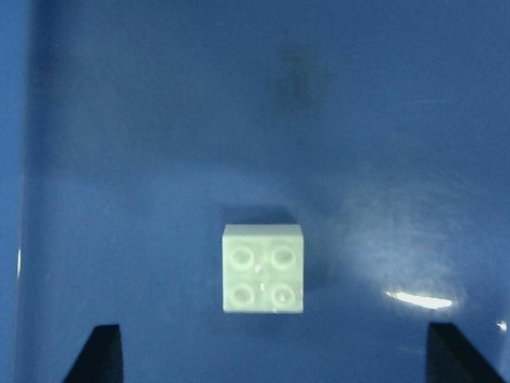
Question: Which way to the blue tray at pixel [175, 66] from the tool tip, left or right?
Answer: Looks like left.

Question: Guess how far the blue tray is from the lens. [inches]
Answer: Looks like 8.0in.

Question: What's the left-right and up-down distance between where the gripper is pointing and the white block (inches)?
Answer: Needs 0.1in to the left and 0.5in up to point at the white block.

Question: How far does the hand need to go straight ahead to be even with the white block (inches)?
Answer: About 1.4in.

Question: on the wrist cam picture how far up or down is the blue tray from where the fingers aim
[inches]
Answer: Nudge it 3.4in up.

